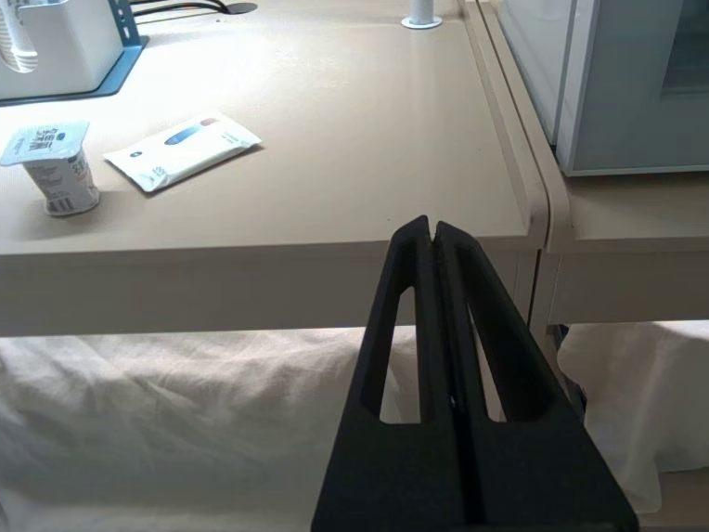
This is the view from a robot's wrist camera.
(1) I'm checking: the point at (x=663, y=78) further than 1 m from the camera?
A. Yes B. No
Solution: B
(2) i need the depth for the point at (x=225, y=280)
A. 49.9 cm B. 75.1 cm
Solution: A
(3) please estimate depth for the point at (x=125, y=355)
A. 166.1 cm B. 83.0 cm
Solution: B
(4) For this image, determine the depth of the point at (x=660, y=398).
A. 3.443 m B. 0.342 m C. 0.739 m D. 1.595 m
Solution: C
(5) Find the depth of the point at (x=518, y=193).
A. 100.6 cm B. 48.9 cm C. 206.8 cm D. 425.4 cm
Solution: B
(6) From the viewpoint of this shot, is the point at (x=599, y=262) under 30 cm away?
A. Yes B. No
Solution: B
